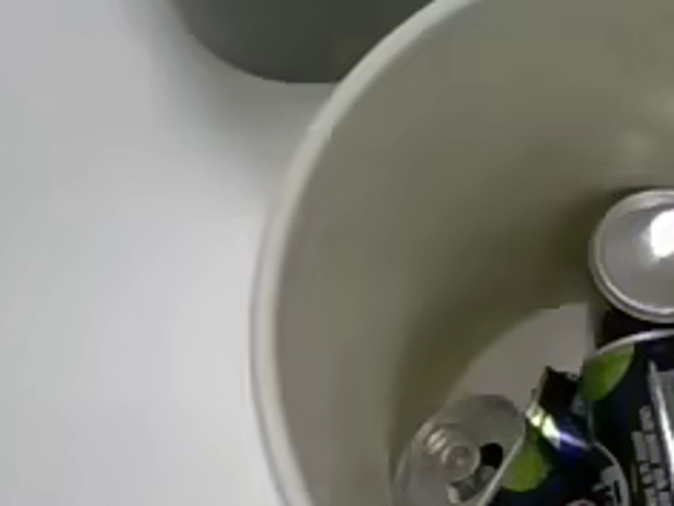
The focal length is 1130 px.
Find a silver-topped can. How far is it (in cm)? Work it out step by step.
Pixel: (658, 255)
Edge pixels: (662, 192), (662, 324)
Apparent size = 324 - 192 = 132 px
Real size: about 4.8 cm
Depth = focal length * real size / apparent size = 1130 * 4.8 / 132 = 41.1 cm
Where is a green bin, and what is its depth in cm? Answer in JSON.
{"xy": [358, 161], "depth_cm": 30.9}
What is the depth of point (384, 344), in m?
0.383
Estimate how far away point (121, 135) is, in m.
0.538
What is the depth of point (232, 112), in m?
0.542
